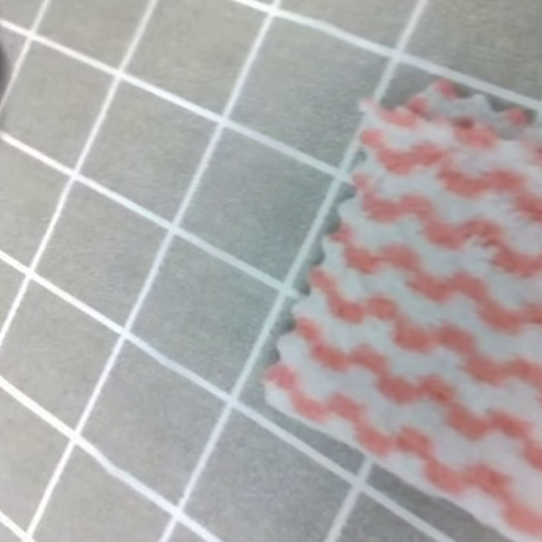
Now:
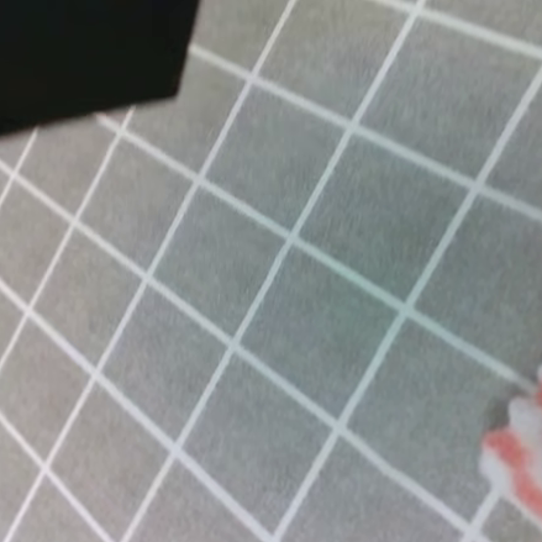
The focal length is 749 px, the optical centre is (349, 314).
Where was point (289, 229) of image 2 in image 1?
[72, 166]
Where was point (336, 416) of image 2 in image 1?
[122, 324]
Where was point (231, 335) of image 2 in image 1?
[28, 265]
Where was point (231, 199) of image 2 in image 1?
[19, 144]
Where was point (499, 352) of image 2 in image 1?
[246, 255]
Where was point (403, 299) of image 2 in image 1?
[170, 219]
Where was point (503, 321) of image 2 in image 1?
[248, 230]
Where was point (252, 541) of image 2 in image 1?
[58, 437]
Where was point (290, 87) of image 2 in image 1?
[65, 40]
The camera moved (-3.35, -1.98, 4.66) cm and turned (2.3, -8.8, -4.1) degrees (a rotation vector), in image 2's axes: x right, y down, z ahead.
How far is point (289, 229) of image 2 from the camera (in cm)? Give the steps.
Same point in image 1: (72, 166)
Lens distortion: small
With the camera's turn undone = (72, 166) rotated by (-2.3, 8.8, 4.1) degrees = (208, 188)
Parallax in x = 208 − 289 = -81 px
Pixels from centre = 208 − 349 = -141 px
Depth = (focal length × move right − pixels from centre × move ahead) ÷ parallax = (749 × (-3.35) − (-141) × 4.66) ÷ (-81) = (-2509.15 − (-657.06)) ÷ (-81) = -1852.09 ÷ (-81) = 22.9 cm
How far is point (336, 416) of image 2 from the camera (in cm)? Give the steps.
Same point in image 1: (122, 324)
Lens distortion: small
With the camera's turn undone = (122, 324) rotated by (-2.3, 8.8, 4.1) degrees = (242, 342)
Parallax in x = 242 − 336 = -94 px
Pixels from centre = 242 − 349 = -107 px
Depth = (focal length × move right − pixels from centre × move ahead) ÷ parallax = (749 × (-3.35) − (-107) × 4.66) ÷ (-94) = (-2509.15 − (-498.62)) ÷ (-94) = -2010.53 ÷ (-94) = 21.4 cm
